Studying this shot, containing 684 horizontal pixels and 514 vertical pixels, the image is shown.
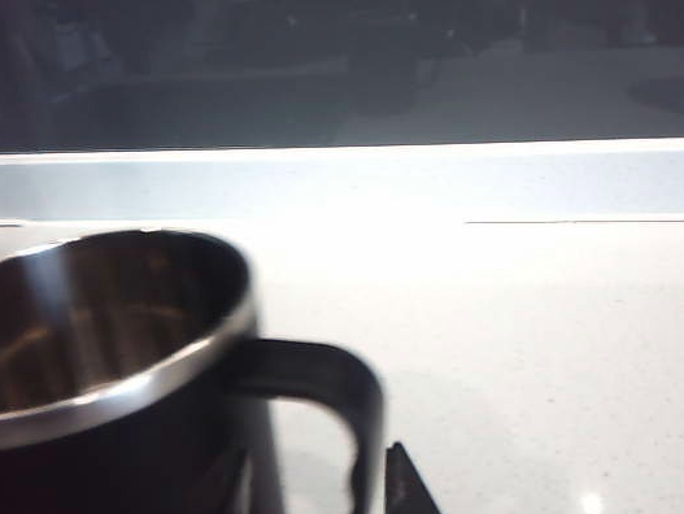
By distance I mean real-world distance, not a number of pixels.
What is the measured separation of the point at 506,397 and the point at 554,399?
0.021 m

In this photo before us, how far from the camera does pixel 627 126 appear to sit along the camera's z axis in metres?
0.411

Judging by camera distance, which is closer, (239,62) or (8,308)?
(8,308)

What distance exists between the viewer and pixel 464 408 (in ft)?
0.846

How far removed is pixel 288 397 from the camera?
13.2cm

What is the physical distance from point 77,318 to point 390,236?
0.278 metres

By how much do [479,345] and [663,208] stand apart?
21.0 cm

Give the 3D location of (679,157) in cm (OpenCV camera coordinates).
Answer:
(23.1, -6.8, 39.2)

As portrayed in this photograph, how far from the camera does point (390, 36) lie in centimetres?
41.1

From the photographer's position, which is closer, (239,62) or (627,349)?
(627,349)

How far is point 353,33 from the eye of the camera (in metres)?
0.414

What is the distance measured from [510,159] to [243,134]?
0.204 metres

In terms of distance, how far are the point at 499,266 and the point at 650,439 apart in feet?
0.512

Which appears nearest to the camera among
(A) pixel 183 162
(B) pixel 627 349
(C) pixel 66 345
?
(C) pixel 66 345

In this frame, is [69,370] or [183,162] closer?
[69,370]

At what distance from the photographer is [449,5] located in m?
0.396

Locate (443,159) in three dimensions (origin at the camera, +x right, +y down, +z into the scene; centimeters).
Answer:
(7.3, -7.1, 42.2)

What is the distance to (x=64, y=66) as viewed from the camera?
1.507ft

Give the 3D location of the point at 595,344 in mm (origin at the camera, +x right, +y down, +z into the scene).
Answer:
(126, 44, 289)

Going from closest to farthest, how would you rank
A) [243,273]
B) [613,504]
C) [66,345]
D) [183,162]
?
1. [243,273]
2. [66,345]
3. [613,504]
4. [183,162]

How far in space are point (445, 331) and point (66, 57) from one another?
35.5 cm

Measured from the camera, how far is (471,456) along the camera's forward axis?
23.3 centimetres

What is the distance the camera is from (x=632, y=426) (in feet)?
0.781
